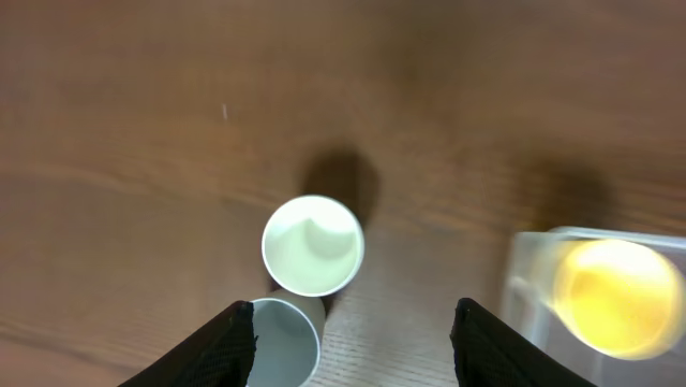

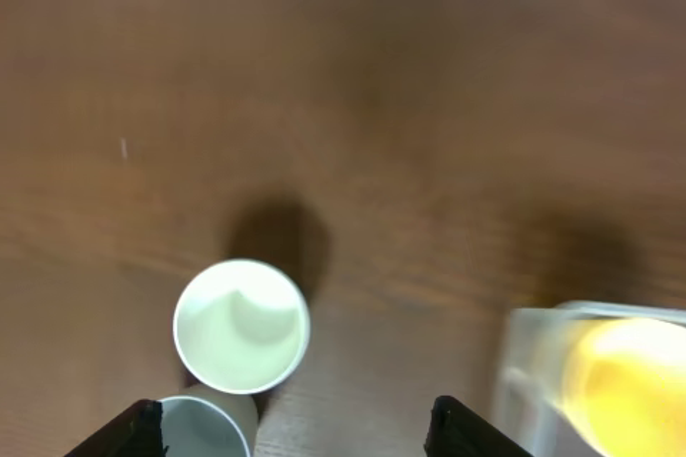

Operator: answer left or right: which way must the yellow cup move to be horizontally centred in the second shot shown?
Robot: Left.
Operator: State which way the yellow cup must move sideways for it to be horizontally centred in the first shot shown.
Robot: Left.
